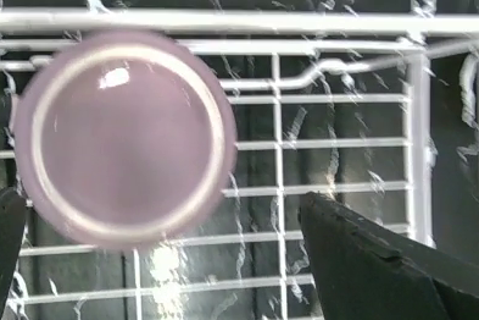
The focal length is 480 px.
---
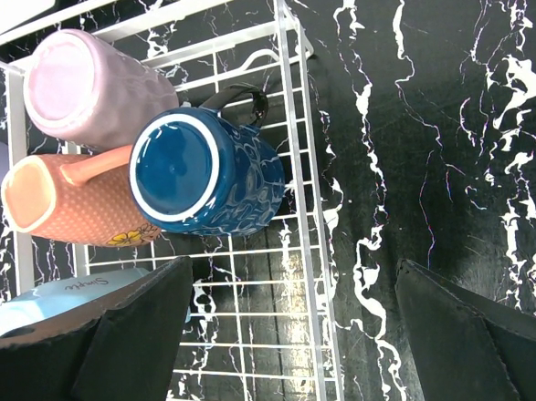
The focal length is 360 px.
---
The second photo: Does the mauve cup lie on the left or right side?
left
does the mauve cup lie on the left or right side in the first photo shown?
left
